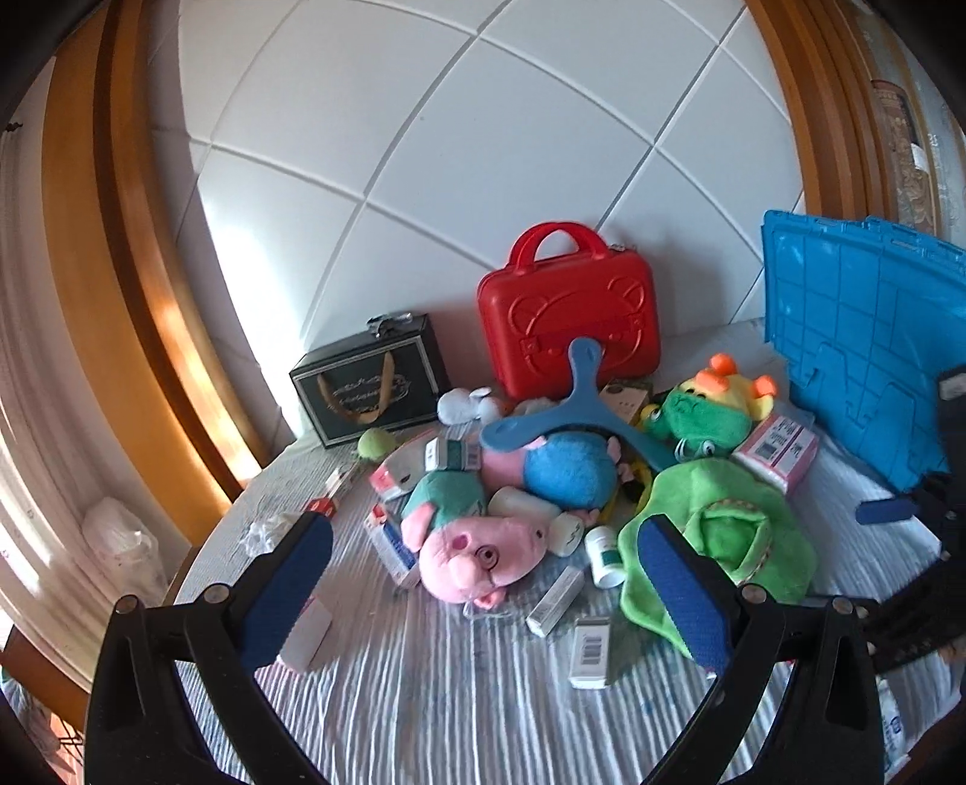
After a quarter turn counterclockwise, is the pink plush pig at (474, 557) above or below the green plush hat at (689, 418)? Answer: below
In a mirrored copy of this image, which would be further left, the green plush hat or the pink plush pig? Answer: the green plush hat
